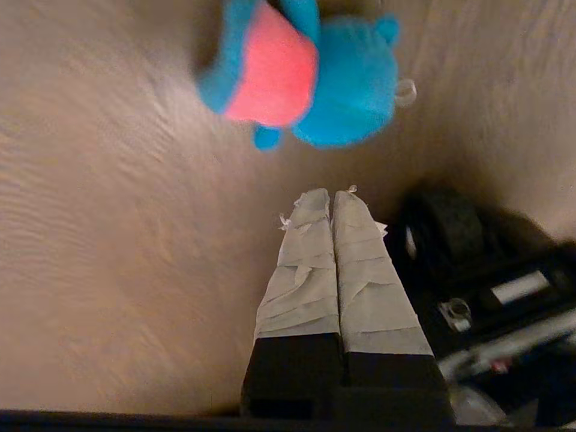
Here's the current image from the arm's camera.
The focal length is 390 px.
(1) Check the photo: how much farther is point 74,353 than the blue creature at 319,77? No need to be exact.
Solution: around 11 inches
